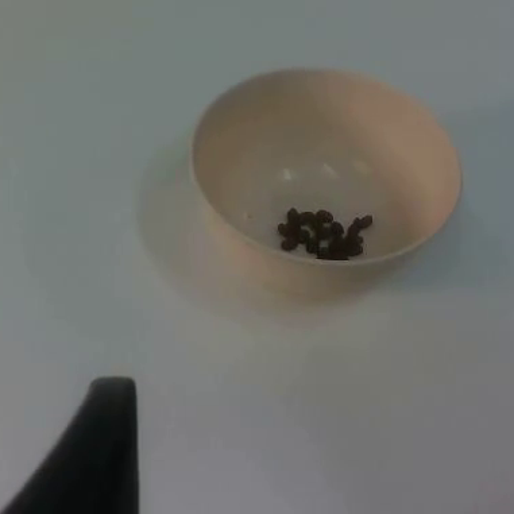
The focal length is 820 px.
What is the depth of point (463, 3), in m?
0.651
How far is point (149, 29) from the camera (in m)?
0.628
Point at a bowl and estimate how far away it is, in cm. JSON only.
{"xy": [305, 139], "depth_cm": 52.0}
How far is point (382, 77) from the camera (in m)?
0.593
